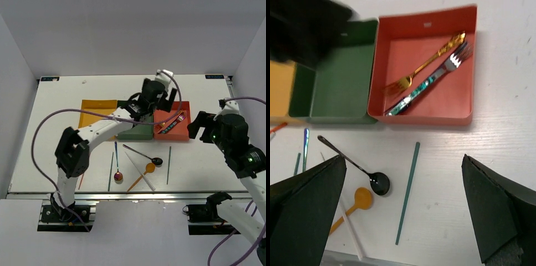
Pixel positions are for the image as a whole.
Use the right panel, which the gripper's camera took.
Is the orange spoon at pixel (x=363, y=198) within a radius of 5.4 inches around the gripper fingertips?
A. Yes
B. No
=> B
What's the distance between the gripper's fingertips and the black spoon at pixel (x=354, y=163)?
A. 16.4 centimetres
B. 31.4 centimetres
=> B
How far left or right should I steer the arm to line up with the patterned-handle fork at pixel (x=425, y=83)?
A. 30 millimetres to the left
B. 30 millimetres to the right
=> B
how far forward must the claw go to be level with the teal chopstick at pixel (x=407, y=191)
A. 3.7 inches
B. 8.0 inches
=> A
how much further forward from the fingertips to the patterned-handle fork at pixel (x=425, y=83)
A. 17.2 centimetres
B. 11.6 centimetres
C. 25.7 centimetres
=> C
